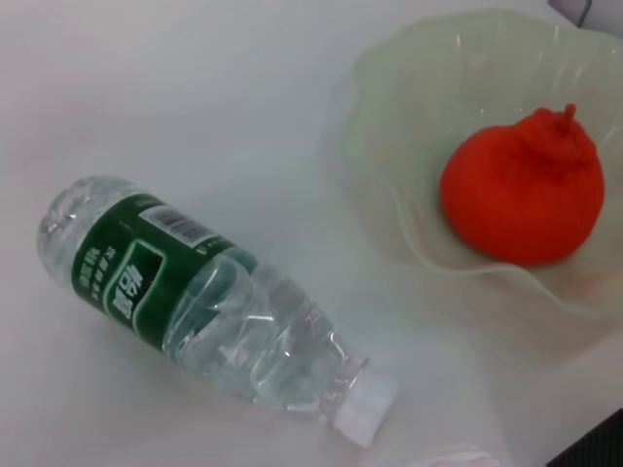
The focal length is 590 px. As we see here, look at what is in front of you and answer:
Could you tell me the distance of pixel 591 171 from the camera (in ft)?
1.006

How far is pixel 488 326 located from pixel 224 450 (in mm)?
147

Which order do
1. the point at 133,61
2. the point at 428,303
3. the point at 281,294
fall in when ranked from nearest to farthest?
the point at 281,294 < the point at 428,303 < the point at 133,61

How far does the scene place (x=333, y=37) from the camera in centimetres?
44.9

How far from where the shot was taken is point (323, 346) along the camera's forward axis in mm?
249

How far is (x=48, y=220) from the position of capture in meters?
0.273

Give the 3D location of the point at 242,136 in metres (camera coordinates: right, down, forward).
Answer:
(-0.049, -0.064, 0.381)

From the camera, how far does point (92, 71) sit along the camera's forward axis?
40.9 cm

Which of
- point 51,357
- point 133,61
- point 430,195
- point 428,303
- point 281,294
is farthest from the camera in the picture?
point 133,61

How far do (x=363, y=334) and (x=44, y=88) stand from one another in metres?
0.270

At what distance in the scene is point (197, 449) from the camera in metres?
0.263

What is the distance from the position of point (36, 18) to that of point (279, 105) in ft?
0.651

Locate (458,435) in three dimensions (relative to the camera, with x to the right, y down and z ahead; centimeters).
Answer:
(6.5, 9.3, 27.5)

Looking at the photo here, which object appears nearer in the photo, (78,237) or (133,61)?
(78,237)

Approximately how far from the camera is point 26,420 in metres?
0.265

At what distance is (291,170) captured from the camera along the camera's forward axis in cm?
36.7

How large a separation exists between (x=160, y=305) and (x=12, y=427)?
9.0 cm

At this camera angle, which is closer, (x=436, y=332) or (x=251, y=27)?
(x=436, y=332)

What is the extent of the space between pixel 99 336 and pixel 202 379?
0.230ft

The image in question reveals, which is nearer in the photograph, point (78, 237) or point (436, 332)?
point (78, 237)

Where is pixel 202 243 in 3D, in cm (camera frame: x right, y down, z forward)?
(-5.1, 0.4, 26.0)

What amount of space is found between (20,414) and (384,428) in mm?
164

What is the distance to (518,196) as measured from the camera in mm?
306
